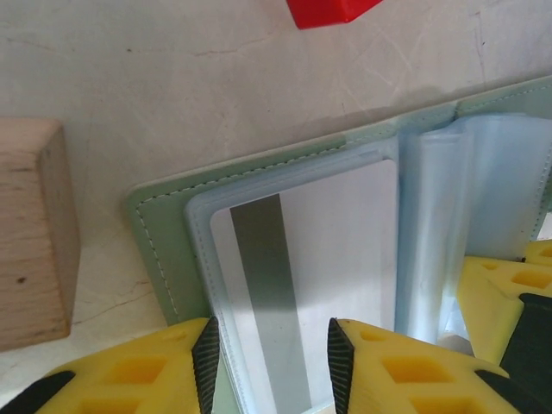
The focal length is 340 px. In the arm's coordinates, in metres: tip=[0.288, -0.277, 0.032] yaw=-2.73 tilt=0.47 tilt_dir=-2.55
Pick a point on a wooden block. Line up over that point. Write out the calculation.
Wooden block: pixel (39, 228)
Where the gripper would land: (262, 320)
Gap right in the picture ≈ -0.042 m
Gap up in the picture ≈ 0.048 m
Picture right, in the arm's axes = (cos(yaw), sin(yaw)) = (cos(-2.73), sin(-2.73)) = (-0.916, -0.400)
Picture up, in the arm's axes = (-sin(yaw), cos(yaw)) = (0.400, -0.916)
Move = gap right · picture right + gap up · picture up = -0.042 · (-0.916, -0.400) + 0.048 · (0.400, -0.916) = (0.058, -0.027) m
Target = tip + move = (0.288, -0.277) + (0.058, -0.027) = (0.346, -0.304) m
Length of the move = √(0.058² + (-0.027)²) = 0.064 m
Lined up before moving (within 0.02 m)? 0.064 ≥ 0.02, so no
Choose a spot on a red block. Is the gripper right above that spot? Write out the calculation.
Red block: pixel (311, 13)
Where the gripper would land: (262, 320)
Gap right in the picture ≈ 0.011 m
Gap up in the picture ≈ 0.079 m
Picture right, in the arm's axes = (cos(yaw), sin(yaw)) = (cos(-2.73), sin(-2.73)) = (-0.916, -0.400)
Picture up, in the arm's axes = (-sin(yaw), cos(yaw)) = (0.400, -0.916)
Move = gap right · picture right + gap up · picture up = 0.011 · (-0.916, -0.400) + 0.079 · (0.400, -0.916) = (0.022, -0.077) m
Target = tip + move = (0.288, -0.277) + (0.022, -0.077) = (0.310, -0.354) m
Length of the move = √(0.022² + (-0.077)²) = 0.080 m
Lined up (within 0.02 m)? 0.080 ≥ 0.02, so no
